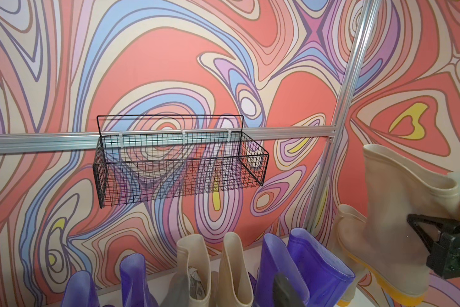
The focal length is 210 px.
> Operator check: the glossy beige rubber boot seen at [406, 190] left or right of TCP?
The answer is right.
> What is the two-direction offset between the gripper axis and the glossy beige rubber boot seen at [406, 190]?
Move the gripper 30.5 centimetres right and 11.0 centimetres down.
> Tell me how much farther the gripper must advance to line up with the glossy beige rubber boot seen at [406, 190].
About 24.6 centimetres.
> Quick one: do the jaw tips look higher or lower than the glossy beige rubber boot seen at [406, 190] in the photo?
The jaw tips are lower in the photo.
